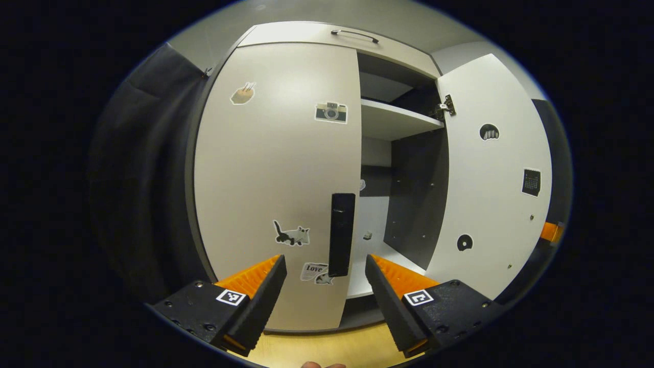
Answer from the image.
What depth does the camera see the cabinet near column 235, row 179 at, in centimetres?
19.9 centimetres
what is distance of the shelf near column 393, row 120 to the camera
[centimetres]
32.9 centimetres
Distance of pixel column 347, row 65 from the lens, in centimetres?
21.2 centimetres
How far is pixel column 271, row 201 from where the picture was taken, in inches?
8.3 inches
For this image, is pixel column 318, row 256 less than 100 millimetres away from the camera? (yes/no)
No
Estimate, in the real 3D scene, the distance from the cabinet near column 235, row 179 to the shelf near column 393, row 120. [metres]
0.351 metres
